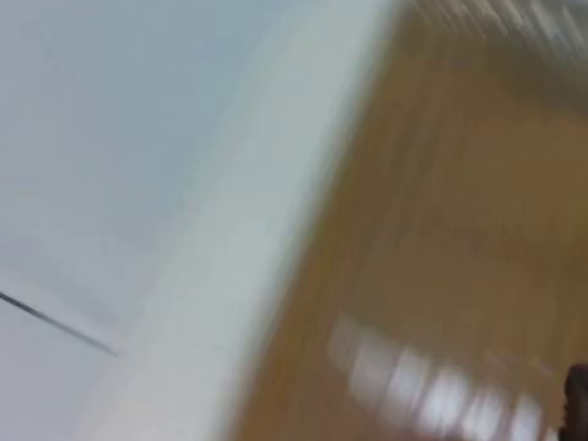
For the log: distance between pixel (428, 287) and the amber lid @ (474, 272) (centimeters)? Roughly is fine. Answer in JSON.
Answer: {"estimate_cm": 3}
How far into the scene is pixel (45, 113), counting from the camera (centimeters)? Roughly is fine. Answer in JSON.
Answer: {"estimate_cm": 44}
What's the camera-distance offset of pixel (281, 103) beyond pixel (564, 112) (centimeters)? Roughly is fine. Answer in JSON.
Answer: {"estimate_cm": 11}
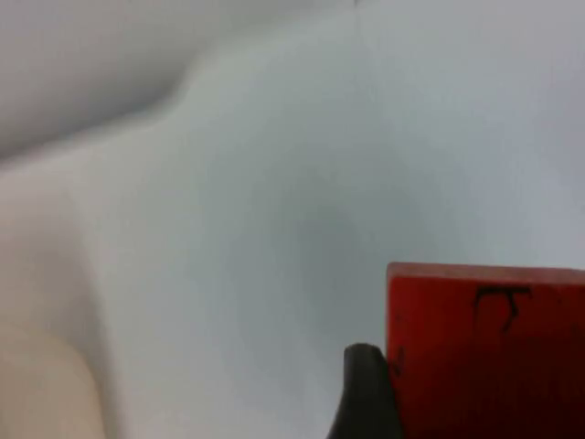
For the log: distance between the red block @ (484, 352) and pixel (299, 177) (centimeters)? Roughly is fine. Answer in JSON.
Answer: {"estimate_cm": 27}
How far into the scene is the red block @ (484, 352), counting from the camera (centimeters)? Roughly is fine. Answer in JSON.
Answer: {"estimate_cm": 10}
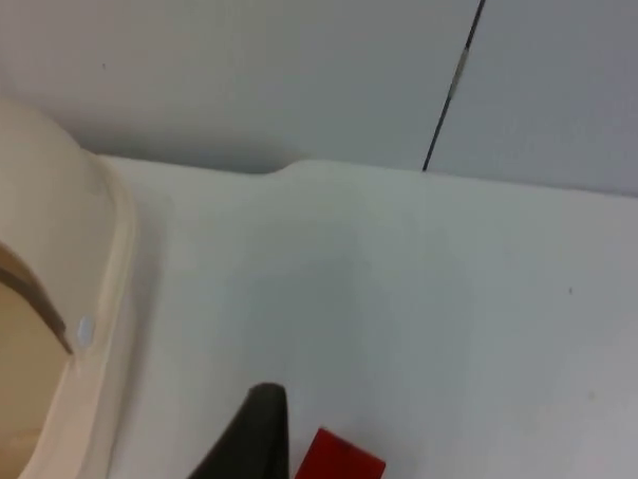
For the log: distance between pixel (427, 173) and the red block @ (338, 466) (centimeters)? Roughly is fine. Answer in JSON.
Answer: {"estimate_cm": 30}
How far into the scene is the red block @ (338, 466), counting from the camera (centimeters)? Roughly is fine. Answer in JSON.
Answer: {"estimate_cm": 41}
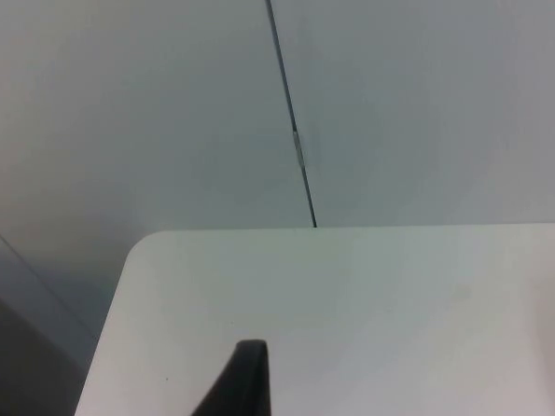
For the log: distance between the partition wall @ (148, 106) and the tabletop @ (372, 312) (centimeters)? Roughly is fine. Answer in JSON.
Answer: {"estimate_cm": 29}
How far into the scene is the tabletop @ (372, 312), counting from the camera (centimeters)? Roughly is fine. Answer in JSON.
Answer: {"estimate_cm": 55}
